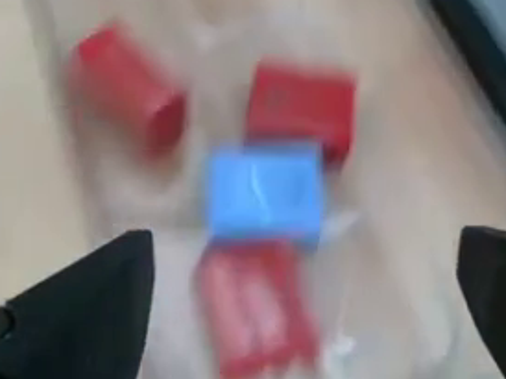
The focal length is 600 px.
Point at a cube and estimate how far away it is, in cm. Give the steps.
Position in the image: (265, 191)
Edges: (205, 194), (324, 194)
Size in the image = 324 - 205 = 119 px
Physical size ~ 5.7 cm
Depth = focal length * physical size / size in the image = 600 * 5.7 / 119 = 28.7 cm
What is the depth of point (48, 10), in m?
0.355
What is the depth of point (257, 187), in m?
0.288
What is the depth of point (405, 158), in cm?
33.9
